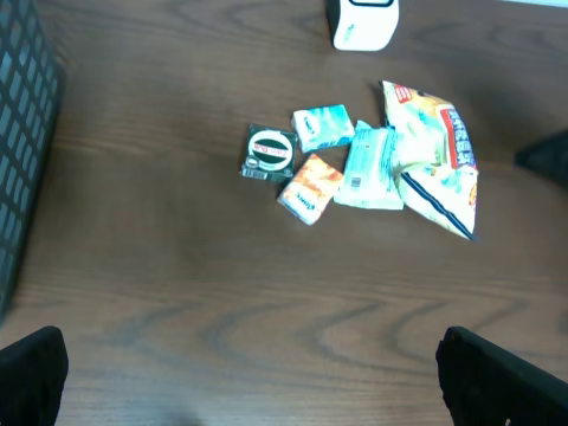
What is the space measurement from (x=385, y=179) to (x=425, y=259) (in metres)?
0.12

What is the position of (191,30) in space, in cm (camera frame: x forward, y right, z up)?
(55.0, -13.6, 26.8)

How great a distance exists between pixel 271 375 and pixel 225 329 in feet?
0.23

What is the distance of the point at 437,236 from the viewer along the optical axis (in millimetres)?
519

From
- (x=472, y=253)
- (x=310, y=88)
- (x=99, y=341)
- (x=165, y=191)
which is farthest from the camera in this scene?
(x=310, y=88)

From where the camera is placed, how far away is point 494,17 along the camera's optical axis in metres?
0.69

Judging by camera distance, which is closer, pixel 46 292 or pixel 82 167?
pixel 46 292

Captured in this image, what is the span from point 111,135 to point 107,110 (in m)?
0.04

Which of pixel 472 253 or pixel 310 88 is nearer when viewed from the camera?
pixel 472 253

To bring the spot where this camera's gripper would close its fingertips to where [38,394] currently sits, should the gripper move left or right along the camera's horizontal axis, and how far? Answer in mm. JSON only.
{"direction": "left", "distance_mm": 44}

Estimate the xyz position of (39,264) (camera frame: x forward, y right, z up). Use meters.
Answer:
(0.400, -0.270, -0.057)

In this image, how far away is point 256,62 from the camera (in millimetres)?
554

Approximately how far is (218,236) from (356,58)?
35.2 centimetres

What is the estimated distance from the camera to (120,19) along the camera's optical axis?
53.2 centimetres

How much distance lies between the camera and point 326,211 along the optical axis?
0.50m

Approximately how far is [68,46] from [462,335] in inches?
23.15

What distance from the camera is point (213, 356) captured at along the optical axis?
1.345 feet

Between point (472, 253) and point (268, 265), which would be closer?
point (268, 265)

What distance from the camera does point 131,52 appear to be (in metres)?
0.52

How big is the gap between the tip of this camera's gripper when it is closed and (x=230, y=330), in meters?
0.35

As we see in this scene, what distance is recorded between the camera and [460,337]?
0.295 feet

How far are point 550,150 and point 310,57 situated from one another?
1.120 ft

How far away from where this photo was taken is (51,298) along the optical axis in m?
0.39

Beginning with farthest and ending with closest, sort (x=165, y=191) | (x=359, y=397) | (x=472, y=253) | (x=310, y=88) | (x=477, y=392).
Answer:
1. (x=310, y=88)
2. (x=472, y=253)
3. (x=165, y=191)
4. (x=359, y=397)
5. (x=477, y=392)

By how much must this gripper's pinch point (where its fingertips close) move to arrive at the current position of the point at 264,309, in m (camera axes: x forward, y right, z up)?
(0.344, -0.013, -0.076)

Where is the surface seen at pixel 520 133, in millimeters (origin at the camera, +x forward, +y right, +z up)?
(612, 355, 121)

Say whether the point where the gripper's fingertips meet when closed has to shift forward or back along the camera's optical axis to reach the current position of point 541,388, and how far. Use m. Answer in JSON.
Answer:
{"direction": "back", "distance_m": 0.027}
